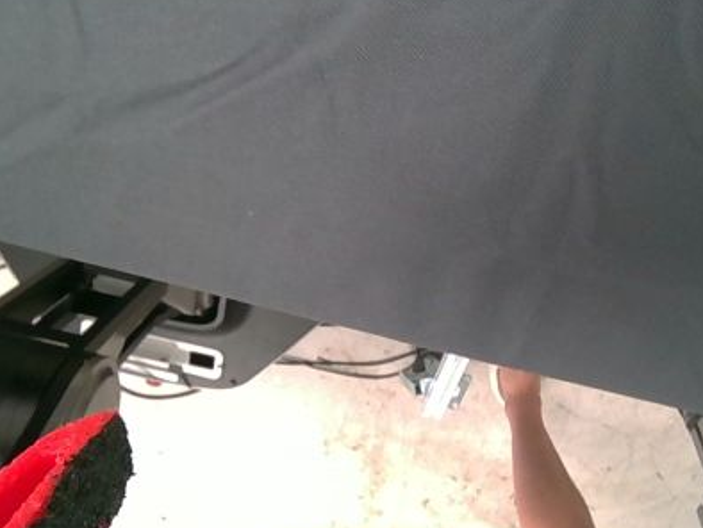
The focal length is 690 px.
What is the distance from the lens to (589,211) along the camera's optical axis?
0.224 metres

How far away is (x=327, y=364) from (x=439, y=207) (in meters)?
1.174

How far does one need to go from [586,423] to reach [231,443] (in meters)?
0.772

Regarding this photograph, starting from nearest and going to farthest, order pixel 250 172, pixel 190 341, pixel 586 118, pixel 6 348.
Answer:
pixel 586 118
pixel 250 172
pixel 6 348
pixel 190 341

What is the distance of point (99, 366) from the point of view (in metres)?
0.556

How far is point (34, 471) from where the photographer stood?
82 mm

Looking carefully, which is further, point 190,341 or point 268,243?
point 190,341

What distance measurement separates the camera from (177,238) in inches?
9.80

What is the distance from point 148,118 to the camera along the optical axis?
226 millimetres

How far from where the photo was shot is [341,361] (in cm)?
137.6

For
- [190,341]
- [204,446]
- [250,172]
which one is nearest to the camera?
[250,172]

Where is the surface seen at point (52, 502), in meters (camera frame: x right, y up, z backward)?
(-0.033, -0.026, -0.078)

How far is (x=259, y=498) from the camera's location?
1.633m

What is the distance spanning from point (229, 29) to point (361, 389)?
1245 millimetres

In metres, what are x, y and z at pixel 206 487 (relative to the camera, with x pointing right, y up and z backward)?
(-0.340, -0.526, -1.634)

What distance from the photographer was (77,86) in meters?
0.223

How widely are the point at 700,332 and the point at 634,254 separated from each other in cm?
4.4

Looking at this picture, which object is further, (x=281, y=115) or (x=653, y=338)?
(x=653, y=338)

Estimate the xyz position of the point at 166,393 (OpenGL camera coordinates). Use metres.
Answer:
(-0.253, -0.179, -0.967)

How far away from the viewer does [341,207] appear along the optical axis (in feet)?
0.772

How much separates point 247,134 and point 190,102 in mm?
20

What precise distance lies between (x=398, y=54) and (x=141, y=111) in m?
0.084
